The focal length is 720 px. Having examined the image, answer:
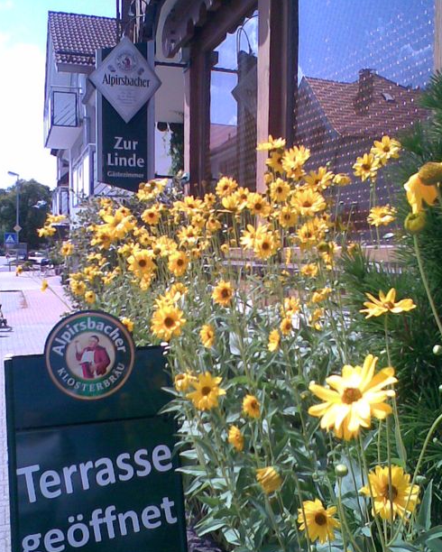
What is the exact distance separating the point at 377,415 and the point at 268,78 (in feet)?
14.5

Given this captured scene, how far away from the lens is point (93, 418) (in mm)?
2515

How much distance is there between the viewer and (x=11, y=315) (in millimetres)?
17369

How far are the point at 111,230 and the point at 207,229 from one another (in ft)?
1.47

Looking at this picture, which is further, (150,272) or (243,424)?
(150,272)

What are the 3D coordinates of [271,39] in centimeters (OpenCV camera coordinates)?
(36, -165, 507)

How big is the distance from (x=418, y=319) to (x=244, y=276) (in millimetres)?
2099

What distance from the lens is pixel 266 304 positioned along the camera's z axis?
3.34 meters

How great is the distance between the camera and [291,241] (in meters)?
3.21

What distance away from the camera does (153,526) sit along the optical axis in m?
2.55

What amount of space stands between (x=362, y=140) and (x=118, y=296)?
166 centimetres

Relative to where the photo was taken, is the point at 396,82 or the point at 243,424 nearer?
the point at 243,424

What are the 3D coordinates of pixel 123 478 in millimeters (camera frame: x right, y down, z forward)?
(-345, 714, 2545)

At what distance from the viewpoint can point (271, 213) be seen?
300 cm

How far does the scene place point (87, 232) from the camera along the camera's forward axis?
19.0ft

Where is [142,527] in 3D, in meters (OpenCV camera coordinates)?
(-0.28, 0.88, 2.54)

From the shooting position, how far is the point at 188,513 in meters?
3.21

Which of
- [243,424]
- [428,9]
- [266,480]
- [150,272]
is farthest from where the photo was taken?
[428,9]

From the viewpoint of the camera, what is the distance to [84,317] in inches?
98.5

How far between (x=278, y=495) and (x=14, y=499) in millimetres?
1108

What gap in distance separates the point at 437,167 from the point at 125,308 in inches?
126

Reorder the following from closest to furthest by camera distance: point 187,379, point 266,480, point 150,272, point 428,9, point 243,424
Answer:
point 266,480 < point 187,379 < point 243,424 < point 150,272 < point 428,9

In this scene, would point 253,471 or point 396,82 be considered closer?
point 253,471
